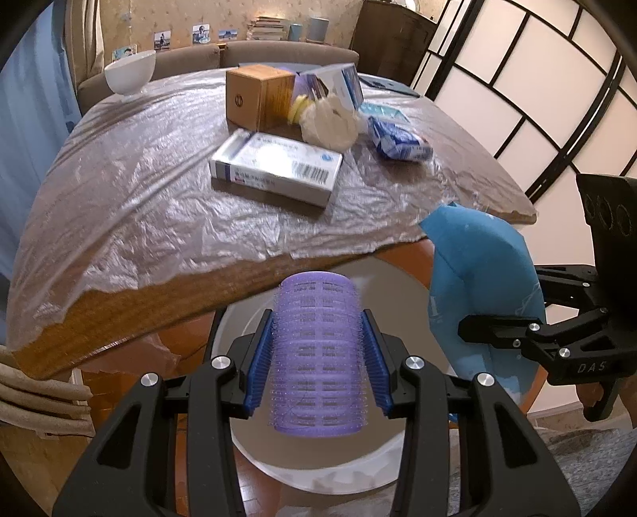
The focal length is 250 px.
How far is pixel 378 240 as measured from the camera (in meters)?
0.170

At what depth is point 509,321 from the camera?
10.5 cm

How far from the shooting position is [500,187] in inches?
11.17

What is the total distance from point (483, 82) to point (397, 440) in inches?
51.60

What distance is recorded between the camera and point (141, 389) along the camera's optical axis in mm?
56

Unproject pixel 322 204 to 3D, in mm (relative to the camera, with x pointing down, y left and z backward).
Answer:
(-40, -4, -173)

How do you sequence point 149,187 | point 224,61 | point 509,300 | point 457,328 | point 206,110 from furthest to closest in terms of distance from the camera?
point 224,61, point 206,110, point 149,187, point 457,328, point 509,300

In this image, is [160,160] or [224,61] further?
[224,61]

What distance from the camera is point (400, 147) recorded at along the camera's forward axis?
0.207 m

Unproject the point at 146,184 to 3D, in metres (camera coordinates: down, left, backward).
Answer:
(-0.059, 0.134, -0.153)

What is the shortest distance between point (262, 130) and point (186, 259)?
151 mm

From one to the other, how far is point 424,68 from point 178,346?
193.8 cm

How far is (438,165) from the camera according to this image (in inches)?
9.96

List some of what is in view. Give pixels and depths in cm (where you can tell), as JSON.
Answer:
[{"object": "bin", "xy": [278, 477]}, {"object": "brown box", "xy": [255, 100], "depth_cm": 18.0}, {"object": "white barcode box", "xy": [278, 167], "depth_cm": 16.4}, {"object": "blue-white pack", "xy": [398, 143], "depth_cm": 20.8}, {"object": "purple hair roller", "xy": [317, 358], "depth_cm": 8.9}, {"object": "crumpled paper ball", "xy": [330, 123], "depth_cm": 18.6}]

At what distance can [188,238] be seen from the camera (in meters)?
0.137

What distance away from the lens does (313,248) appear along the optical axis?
15.4 centimetres

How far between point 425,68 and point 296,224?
171.0 cm

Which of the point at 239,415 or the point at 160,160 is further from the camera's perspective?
the point at 160,160
